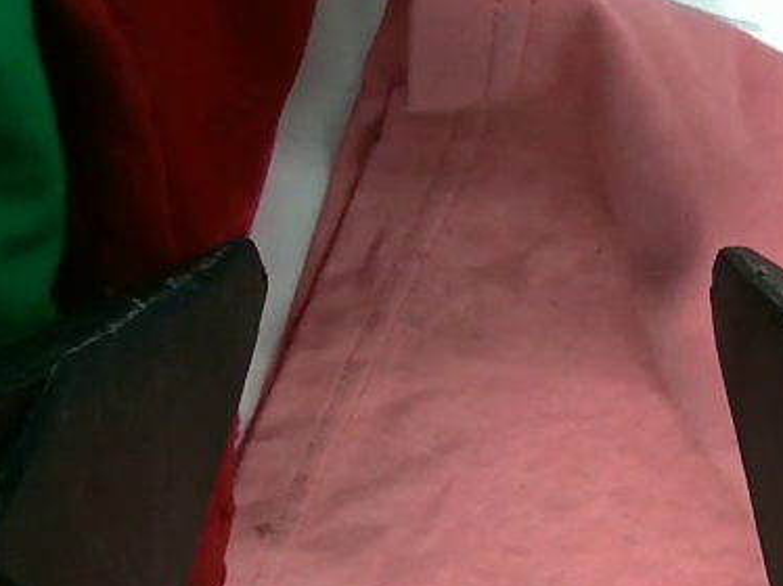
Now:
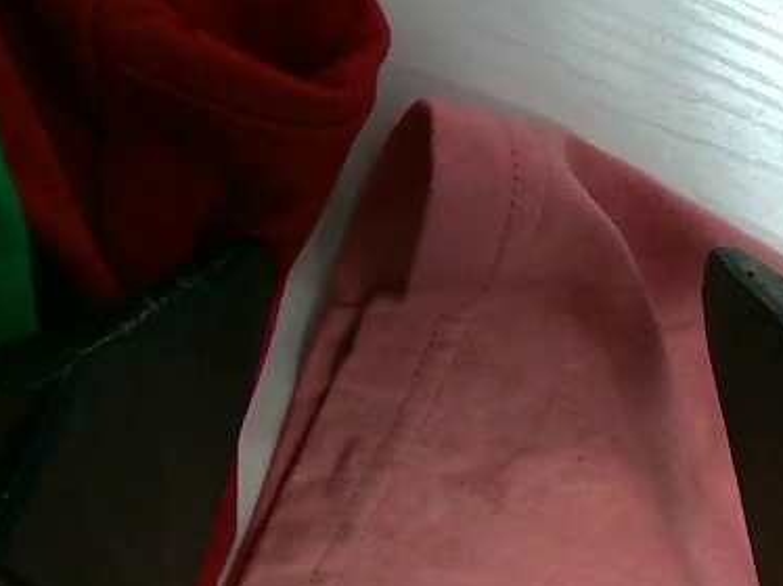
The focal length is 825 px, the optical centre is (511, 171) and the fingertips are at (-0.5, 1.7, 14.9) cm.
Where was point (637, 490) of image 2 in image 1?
[648, 285]
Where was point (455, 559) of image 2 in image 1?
[478, 349]
